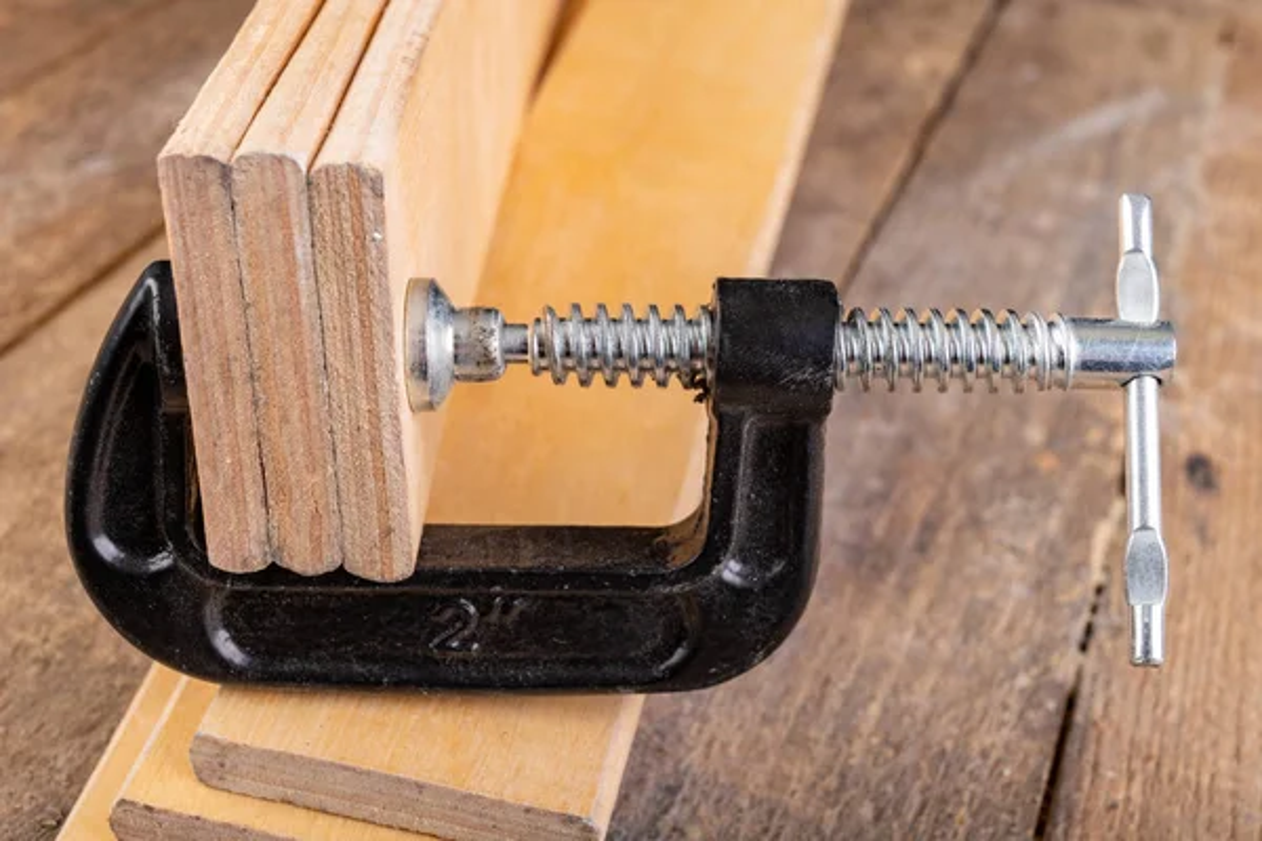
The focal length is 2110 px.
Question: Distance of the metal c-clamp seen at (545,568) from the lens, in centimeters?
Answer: 23.9 cm

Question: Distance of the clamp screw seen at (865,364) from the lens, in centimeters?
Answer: 23.5 cm

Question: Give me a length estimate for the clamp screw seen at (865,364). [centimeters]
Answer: 8.4 cm

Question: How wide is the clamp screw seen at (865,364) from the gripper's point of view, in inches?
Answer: 0.3 in

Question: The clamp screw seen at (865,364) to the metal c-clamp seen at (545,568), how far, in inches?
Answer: 1.7 in

